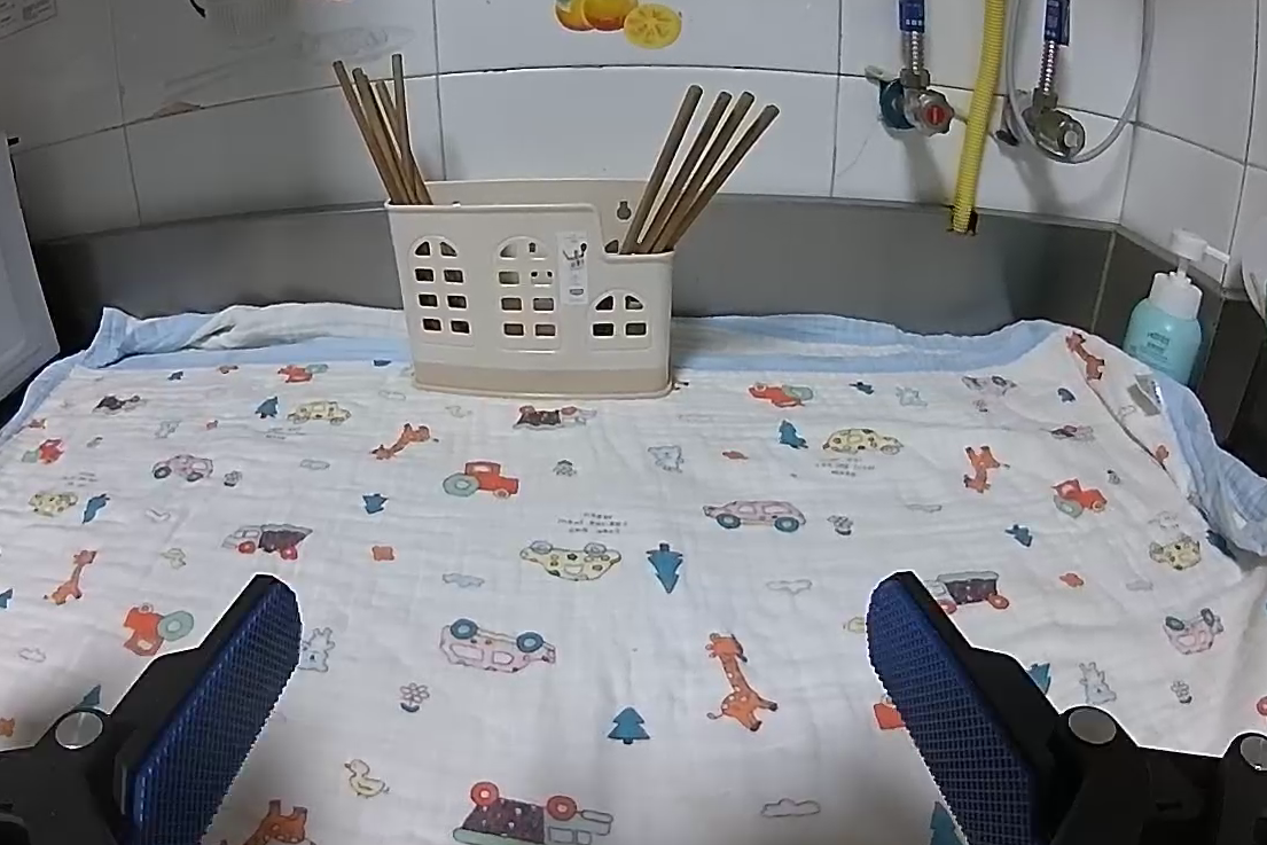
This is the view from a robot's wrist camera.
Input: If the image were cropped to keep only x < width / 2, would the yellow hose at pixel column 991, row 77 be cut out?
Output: Yes.
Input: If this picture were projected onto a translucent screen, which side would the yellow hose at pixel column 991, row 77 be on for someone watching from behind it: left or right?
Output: Left.
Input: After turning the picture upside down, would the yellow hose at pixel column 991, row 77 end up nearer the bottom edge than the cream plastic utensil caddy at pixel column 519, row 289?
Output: Yes.
